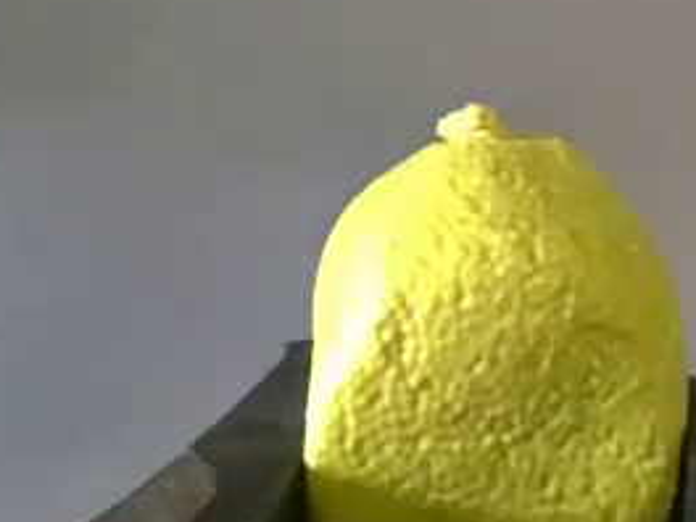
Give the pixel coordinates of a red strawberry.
can't see any red strawberry
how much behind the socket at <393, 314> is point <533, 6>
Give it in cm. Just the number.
no socket in view
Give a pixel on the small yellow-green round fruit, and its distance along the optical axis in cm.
<496, 407>, 7.3 centimetres
